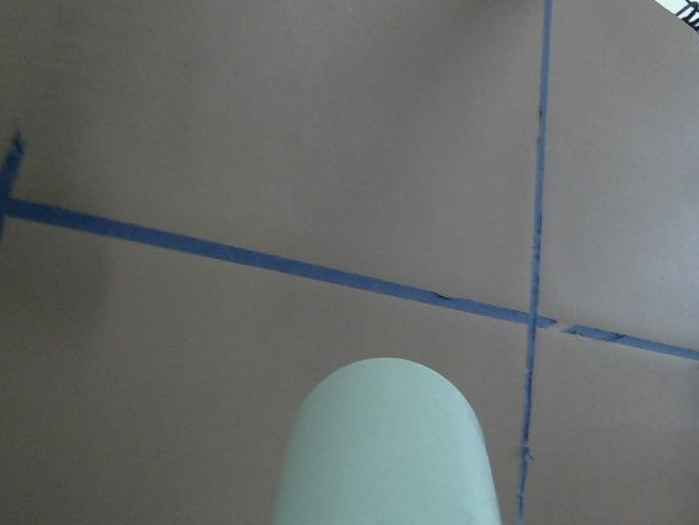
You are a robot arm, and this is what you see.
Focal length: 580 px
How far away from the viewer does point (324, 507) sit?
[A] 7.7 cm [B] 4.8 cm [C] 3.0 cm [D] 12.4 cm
D
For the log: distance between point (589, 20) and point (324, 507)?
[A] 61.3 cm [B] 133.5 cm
A
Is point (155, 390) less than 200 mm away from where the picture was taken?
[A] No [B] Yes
A
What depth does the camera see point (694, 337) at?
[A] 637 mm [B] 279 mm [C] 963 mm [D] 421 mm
A
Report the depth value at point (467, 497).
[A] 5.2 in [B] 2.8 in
A
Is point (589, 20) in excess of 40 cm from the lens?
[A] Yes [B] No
A
